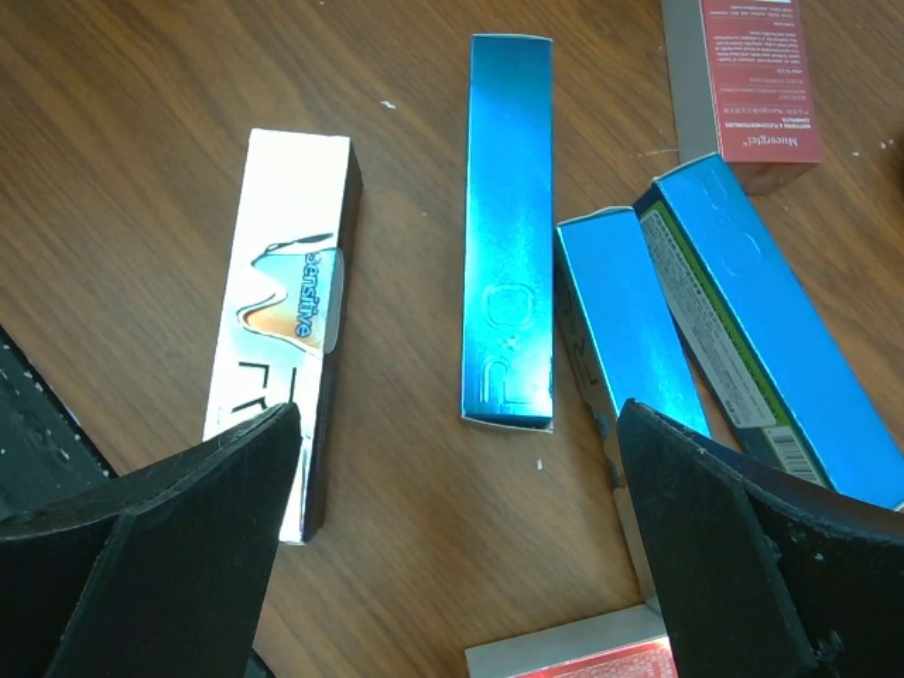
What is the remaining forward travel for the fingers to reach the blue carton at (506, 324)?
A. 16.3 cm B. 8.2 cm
B
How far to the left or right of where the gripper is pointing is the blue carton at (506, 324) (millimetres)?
20 mm to the right
